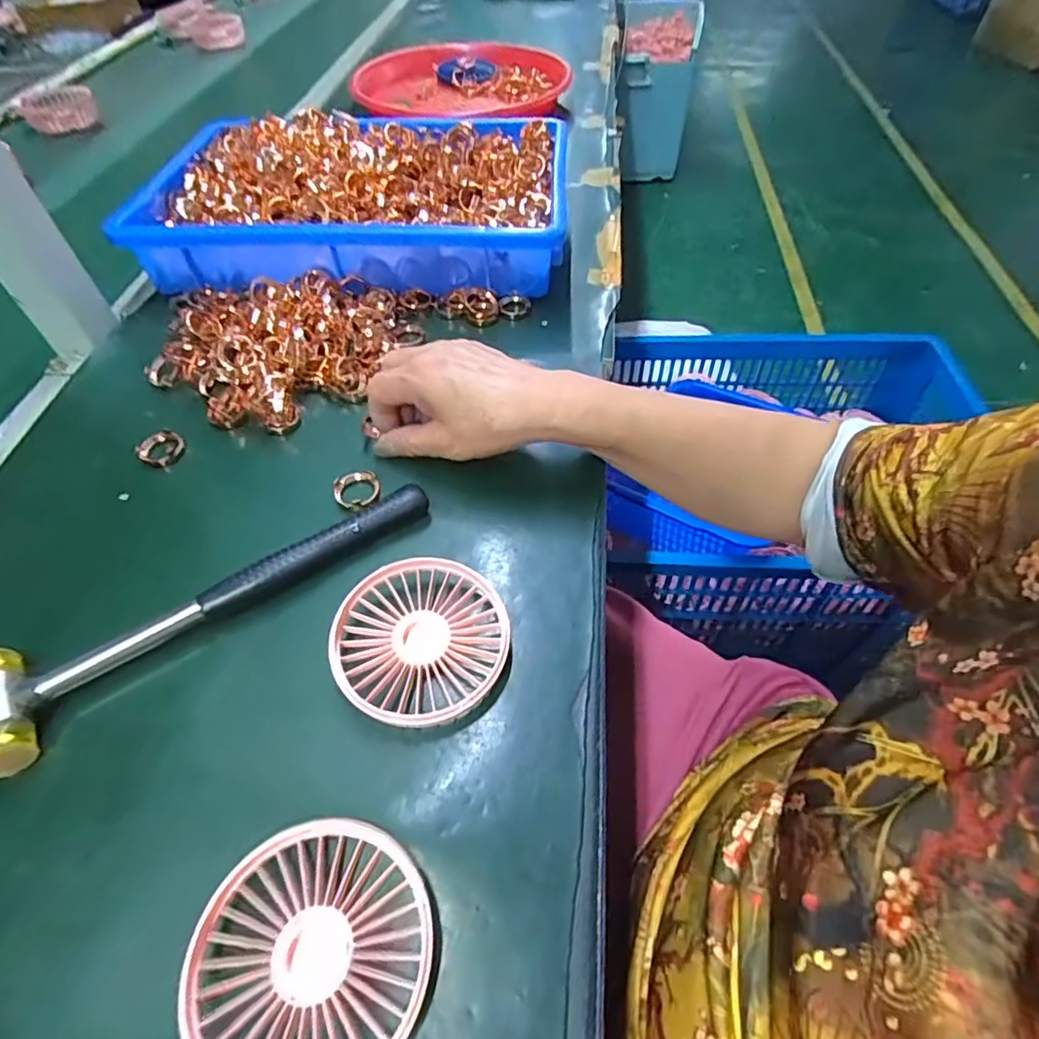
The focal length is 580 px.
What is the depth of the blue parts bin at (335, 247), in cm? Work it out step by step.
Opposite edges: (109, 217), (567, 214)
Actual size ≈ 41.8 cm
Size in the image = √((567 − 109)² + (217 − 214)²) = 458 px
Distance = focal length × actual size / size in the image = 580 × 41.8 / 458 = 52.9 cm
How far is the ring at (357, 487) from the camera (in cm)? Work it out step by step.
Opposite edges: (332, 491), (381, 491)
Actual size ≈ 3.1 cm
Size in the image = 381 − 332 = 49 px
Distance = focal length × actual size / size in the image = 580 × 3.1 / 49 = 36.7 cm
